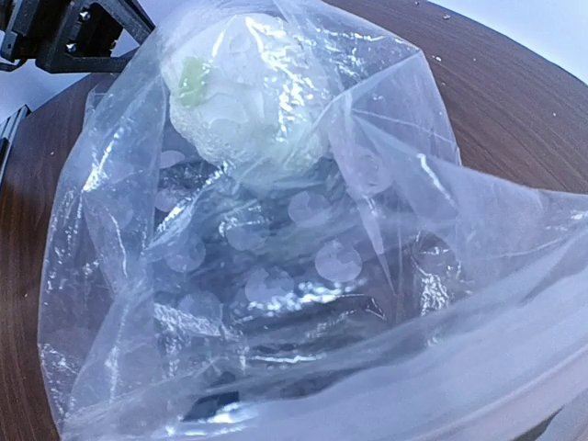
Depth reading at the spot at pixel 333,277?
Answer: 17.5 cm
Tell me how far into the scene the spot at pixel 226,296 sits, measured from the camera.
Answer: 17.3 cm
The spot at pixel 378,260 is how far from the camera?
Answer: 17.9 cm
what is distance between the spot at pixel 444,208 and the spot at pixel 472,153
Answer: 5.3 cm
